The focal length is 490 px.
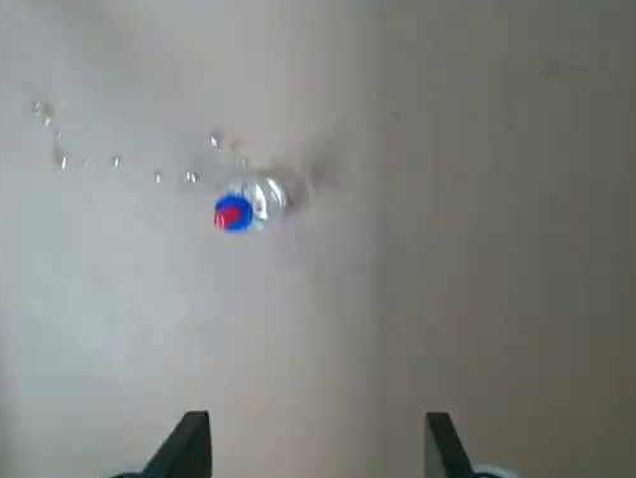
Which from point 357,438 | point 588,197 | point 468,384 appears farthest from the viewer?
point 357,438

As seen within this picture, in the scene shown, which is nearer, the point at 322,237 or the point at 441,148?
the point at 441,148

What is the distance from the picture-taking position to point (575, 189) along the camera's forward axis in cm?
49.7

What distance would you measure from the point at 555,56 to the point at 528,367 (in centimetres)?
33.4

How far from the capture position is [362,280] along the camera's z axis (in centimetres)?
55.4

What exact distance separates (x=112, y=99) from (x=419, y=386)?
0.48 metres

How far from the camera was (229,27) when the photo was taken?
1.730 ft

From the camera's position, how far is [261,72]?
1.739ft

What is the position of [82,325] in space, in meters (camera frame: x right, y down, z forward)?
(-0.294, 0.109, 0.628)

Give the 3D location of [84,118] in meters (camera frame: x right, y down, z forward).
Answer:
(-0.264, -0.136, 0.575)

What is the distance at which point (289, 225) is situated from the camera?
21.92 inches

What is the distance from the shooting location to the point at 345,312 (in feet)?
1.85

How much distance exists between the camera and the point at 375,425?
58.7 centimetres

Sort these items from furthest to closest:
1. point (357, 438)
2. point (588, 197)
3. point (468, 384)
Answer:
point (357, 438) → point (468, 384) → point (588, 197)

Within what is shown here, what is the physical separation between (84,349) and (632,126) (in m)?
0.68

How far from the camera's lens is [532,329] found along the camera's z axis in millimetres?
532

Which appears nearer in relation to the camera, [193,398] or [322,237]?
[322,237]

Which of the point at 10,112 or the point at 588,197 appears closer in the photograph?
the point at 588,197

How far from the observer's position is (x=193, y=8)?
53.0 cm

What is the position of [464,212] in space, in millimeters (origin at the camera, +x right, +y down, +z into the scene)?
(158, -29, 520)

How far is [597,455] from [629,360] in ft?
0.41

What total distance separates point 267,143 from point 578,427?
482 millimetres

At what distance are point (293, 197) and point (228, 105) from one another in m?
0.12
